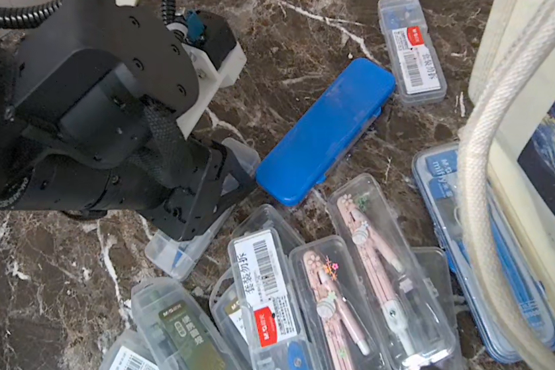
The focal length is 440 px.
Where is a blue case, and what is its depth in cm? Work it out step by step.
Location: (297, 165)
Edge pixels: (271, 195), (383, 69)
Size in the image = √((383 - 271)² + (195 - 69)²) = 169 px
True size ≈ 15.9 cm
Depth = focal length · true size / size in the image = 440 · 15.9 / 169 = 41.4 cm
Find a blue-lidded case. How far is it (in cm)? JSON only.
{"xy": [434, 162], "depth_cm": 37.5}
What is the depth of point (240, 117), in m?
0.452
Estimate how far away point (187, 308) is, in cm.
34.3
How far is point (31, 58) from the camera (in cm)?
18.7
